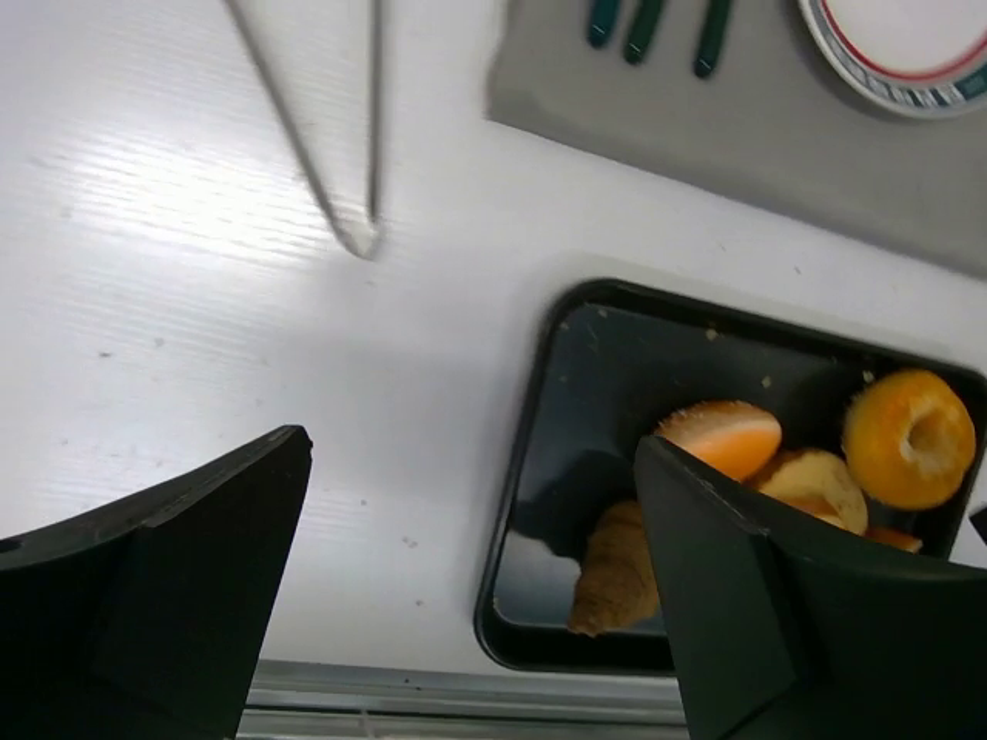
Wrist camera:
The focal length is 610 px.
Question: Are the gripper's fingertips right or left of the tray at pixel (628,353) from this viewpoint? Answer in JSON.
Answer: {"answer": "left"}

Question: For the plate at pixel (913,54) to reach the location of the tray at pixel (628,353), what distances along the camera's left/right, up/down and forward/back are needed? (Unit: centimeters) Count right and up and forward as positive. Answer in JSON.
Answer: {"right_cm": -17.0, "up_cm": -17.8, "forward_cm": 0.6}

